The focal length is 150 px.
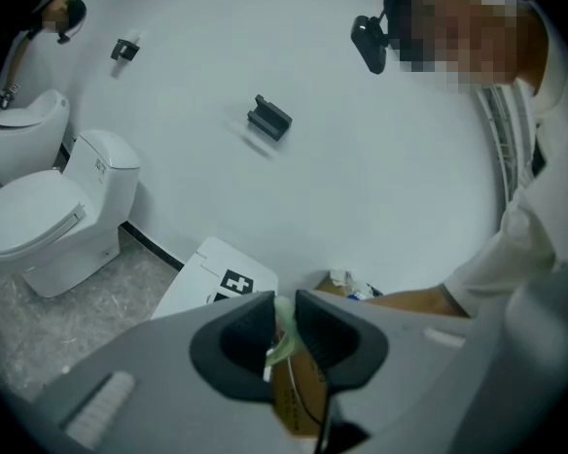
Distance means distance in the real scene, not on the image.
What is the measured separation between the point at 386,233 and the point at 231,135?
101.2cm

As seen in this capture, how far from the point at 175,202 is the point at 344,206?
92.7 centimetres

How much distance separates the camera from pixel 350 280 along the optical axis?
83.5cm

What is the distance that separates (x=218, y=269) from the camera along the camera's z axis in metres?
0.548

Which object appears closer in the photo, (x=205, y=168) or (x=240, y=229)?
(x=205, y=168)

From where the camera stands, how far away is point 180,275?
0.421 metres

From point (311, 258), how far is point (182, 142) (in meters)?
0.951

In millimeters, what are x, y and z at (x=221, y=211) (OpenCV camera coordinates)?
(-331, -80, 730)

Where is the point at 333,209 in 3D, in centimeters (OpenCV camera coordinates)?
(25.6, -9.0, 73.3)

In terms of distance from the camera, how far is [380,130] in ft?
1.850

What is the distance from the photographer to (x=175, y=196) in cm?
68.8

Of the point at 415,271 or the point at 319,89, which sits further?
the point at 415,271

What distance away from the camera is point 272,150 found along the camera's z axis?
2.021 feet

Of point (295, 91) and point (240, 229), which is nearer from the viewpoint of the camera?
point (295, 91)

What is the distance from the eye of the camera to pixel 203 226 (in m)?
0.763

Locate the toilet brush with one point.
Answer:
(286, 316)

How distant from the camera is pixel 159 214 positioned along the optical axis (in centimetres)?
72.2

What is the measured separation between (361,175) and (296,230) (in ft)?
1.460
